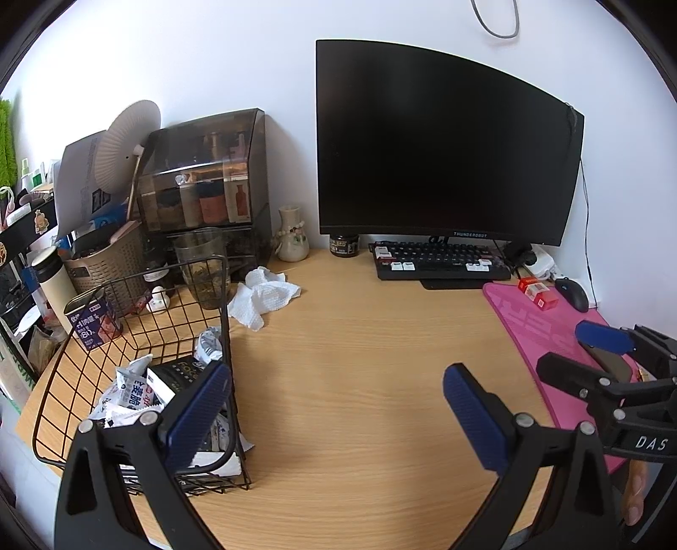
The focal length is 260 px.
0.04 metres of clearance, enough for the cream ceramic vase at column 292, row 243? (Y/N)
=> N.
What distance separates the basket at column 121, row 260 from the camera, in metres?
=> 0.349
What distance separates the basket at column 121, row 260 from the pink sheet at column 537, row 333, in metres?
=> 0.747
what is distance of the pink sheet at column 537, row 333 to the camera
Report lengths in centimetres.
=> 34.5
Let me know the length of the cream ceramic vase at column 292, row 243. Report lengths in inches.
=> 4.6
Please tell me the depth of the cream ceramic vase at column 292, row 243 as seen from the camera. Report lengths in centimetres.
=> 52.5
